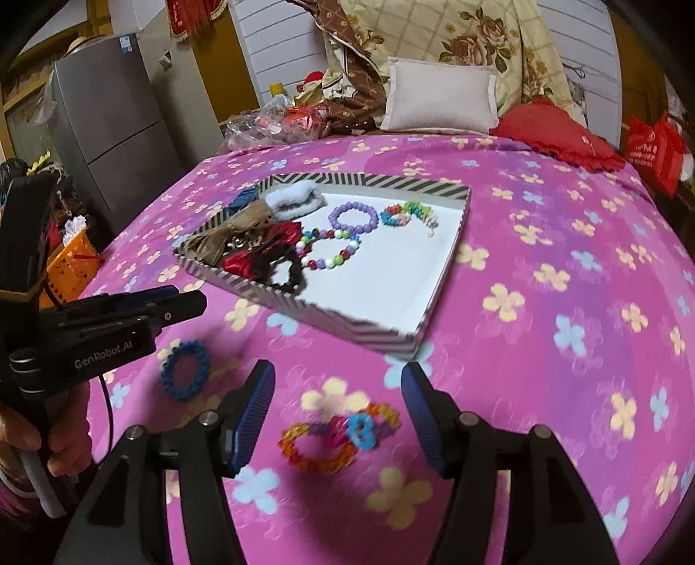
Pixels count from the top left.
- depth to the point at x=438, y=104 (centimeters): 65.9
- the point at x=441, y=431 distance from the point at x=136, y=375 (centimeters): 30.3
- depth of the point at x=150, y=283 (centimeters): 34.9
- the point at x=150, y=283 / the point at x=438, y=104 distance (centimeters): 93.5
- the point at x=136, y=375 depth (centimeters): 22.7
